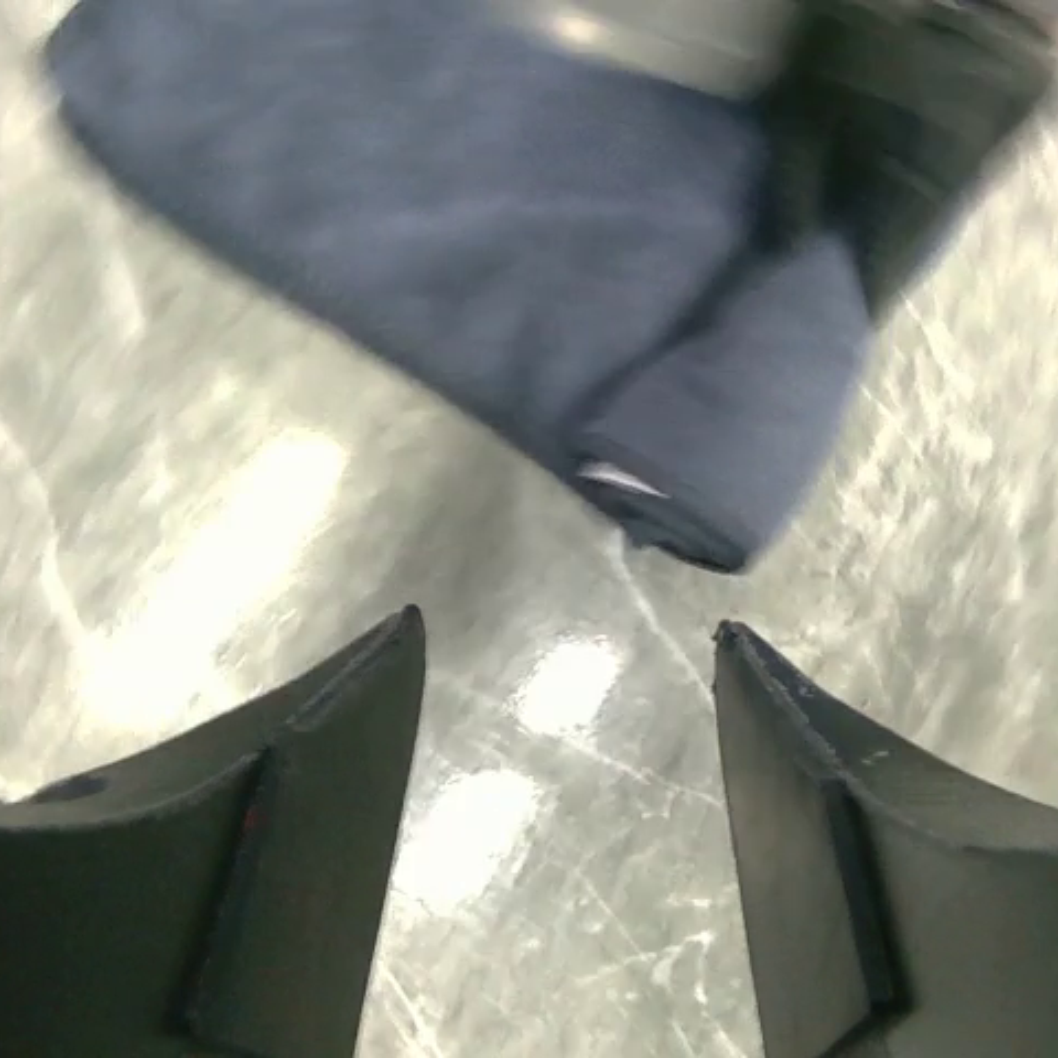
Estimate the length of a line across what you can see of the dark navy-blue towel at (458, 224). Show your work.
True size ≈ 10.8 cm
Edge pixels: (371, 352), (570, 60)
Size in the image = √((570 - 371)² + (352 - 60)²) = 353 px
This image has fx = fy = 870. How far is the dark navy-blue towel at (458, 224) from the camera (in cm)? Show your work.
Depth = focal length · true size / size in the image = 870 · 10.8 / 353 = 26.6 cm
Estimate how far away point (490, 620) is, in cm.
26.2
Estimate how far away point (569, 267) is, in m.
0.263
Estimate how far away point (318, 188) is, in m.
0.245
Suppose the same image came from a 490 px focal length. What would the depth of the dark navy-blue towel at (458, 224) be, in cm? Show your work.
Depth = focal length · true size / size in the image = 490 · 10.8 / 353 = 15.0 cm
